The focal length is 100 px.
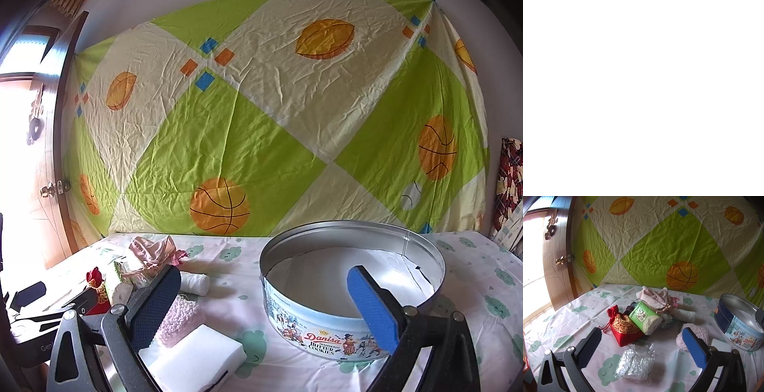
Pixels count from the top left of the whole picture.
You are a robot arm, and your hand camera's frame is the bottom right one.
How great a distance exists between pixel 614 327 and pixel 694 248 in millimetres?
396

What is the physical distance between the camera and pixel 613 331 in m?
0.195

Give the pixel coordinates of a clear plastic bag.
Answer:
(635, 362)

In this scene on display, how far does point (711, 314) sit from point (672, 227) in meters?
0.371

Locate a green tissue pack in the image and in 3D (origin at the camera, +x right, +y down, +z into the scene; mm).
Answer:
(645, 318), at (4, 53, 205)

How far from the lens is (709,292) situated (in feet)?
1.321

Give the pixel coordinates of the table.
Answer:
(565,319)

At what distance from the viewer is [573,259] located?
59.8cm

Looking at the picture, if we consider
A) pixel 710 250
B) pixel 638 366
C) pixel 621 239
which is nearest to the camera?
pixel 638 366

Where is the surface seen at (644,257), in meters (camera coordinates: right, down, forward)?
(0.005, -0.163, 0.415)

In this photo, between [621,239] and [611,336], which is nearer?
[611,336]

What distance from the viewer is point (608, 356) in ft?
0.506

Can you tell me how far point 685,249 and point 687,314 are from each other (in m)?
0.265

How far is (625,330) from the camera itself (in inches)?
7.35

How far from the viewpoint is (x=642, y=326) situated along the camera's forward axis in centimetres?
20.0

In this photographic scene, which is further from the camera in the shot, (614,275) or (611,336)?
(614,275)

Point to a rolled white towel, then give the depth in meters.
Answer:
(684, 315), 0.245 meters

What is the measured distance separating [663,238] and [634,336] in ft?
1.224

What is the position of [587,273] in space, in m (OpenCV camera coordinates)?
(-0.404, -0.159, 0.609)

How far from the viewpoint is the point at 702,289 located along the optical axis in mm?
407

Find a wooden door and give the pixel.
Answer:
[559, 259]

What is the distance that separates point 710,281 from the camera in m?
0.373
